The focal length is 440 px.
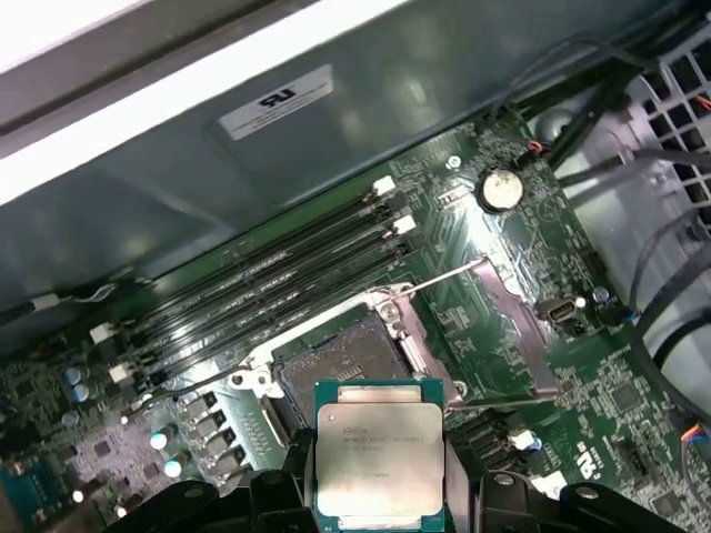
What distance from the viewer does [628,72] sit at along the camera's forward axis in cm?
22.5

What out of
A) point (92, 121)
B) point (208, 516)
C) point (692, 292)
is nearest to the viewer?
point (92, 121)

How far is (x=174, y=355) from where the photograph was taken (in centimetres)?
21.5

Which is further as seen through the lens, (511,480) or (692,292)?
(692,292)

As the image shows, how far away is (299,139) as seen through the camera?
0.143m

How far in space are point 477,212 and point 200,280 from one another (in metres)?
0.142

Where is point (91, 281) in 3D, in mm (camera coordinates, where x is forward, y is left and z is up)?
(182, 109, -4)

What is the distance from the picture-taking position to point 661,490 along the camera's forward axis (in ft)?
0.722

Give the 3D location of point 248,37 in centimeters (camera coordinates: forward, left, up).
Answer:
(7.1, 1.7, 3.8)

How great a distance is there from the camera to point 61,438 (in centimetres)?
21.4

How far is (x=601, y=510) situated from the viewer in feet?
0.318

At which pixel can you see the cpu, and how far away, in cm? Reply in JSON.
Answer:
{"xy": [380, 455], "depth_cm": 14.6}

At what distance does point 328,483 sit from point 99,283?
12.9 centimetres

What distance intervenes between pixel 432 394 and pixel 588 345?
116 mm

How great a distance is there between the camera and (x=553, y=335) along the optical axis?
0.222 metres

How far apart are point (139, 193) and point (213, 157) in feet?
0.075

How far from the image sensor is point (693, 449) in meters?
0.222

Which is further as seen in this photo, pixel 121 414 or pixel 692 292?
pixel 692 292

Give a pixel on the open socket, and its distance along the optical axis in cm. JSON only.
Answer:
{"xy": [339, 368], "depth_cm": 21.5}
